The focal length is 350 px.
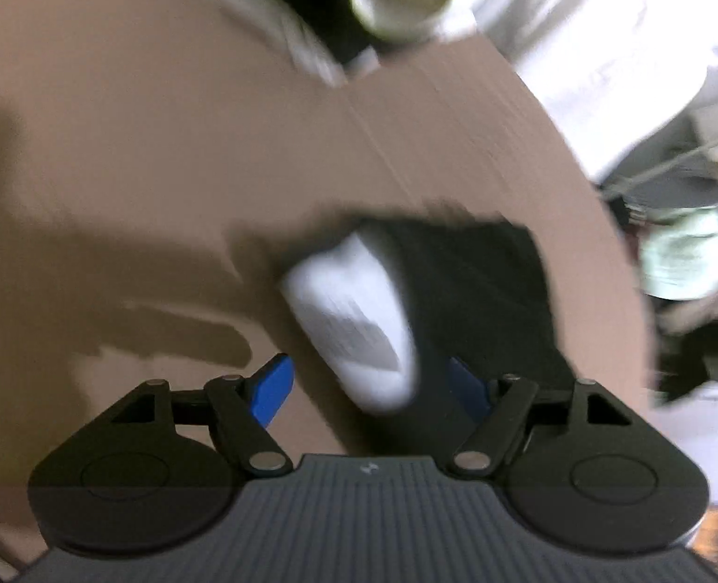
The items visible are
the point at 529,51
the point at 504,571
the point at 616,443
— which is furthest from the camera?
the point at 529,51

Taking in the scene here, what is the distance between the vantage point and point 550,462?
0.056 m

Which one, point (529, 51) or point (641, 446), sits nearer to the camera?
point (641, 446)

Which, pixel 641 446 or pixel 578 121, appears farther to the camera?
pixel 578 121

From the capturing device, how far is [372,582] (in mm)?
36

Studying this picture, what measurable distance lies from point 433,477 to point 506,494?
0.56 inches

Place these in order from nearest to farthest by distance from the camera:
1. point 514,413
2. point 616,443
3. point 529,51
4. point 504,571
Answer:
point 504,571
point 616,443
point 514,413
point 529,51

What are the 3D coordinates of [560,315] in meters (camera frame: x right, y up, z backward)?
(0.209, -0.025, -0.321)

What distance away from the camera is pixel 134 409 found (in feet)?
0.249

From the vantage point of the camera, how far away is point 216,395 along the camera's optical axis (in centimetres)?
8.8

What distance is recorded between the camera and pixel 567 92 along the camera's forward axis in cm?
70.8

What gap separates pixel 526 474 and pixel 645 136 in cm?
114.9

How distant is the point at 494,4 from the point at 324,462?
1.088 meters

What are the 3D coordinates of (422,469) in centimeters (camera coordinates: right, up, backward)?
(1.2, -3.4, -6.0)

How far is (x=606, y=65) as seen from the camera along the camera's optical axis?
610 millimetres

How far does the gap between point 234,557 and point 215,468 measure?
22 mm

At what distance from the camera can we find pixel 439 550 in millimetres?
41

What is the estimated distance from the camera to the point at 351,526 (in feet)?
0.153

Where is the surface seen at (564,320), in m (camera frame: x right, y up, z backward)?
(0.218, -0.032, -0.326)

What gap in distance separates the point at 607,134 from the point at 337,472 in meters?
1.105

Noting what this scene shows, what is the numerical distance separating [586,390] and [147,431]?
11.3cm

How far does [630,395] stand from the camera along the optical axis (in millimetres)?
470

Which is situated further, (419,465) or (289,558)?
(419,465)
